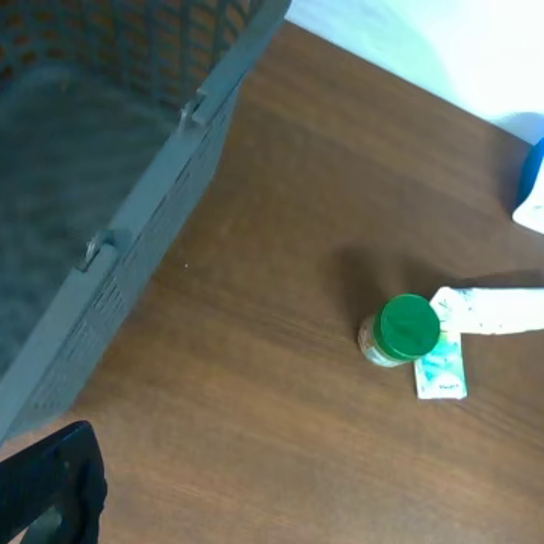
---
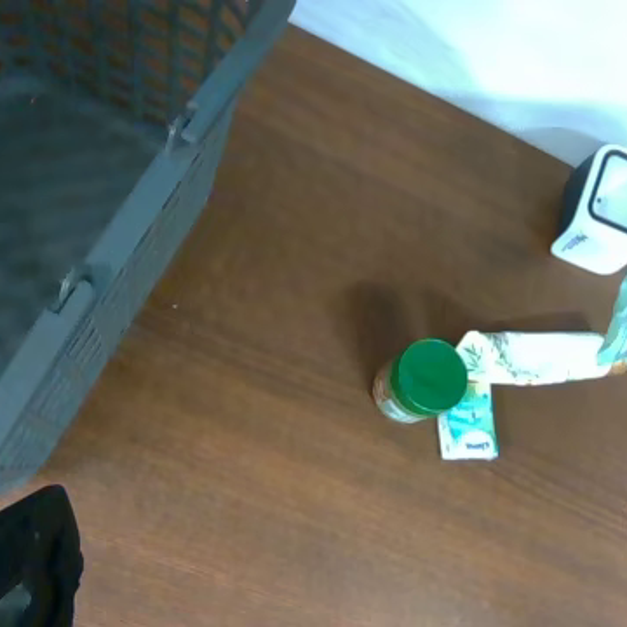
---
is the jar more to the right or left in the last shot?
right
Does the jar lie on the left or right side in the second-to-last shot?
right
